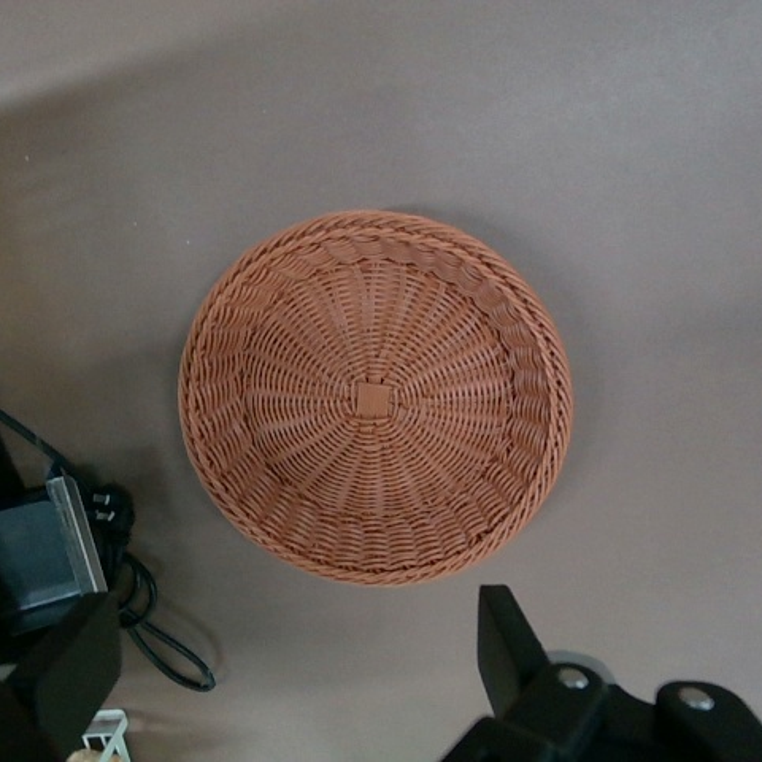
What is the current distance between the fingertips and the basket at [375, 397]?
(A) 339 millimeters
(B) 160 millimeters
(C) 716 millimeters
A

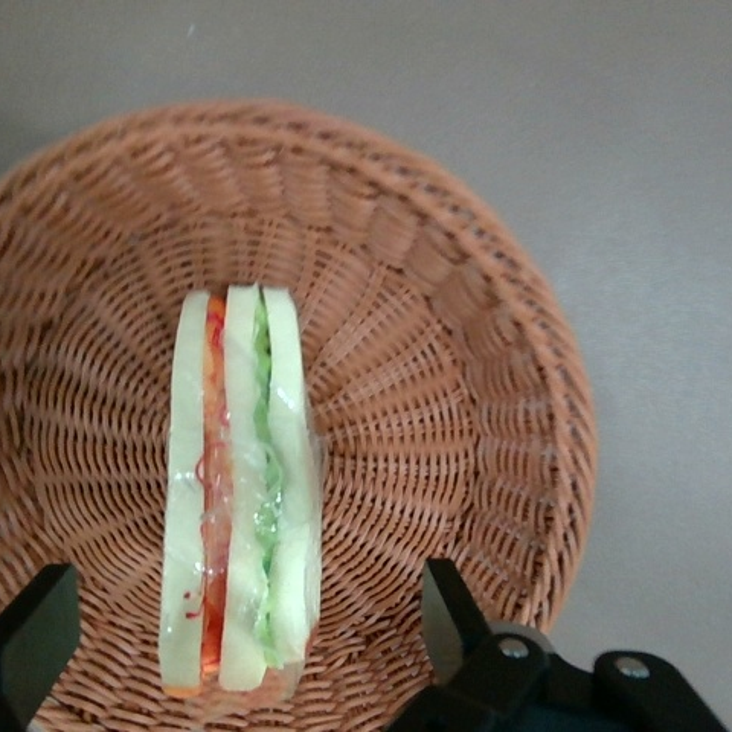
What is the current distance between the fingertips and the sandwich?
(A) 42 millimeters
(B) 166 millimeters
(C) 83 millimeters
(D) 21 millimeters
A

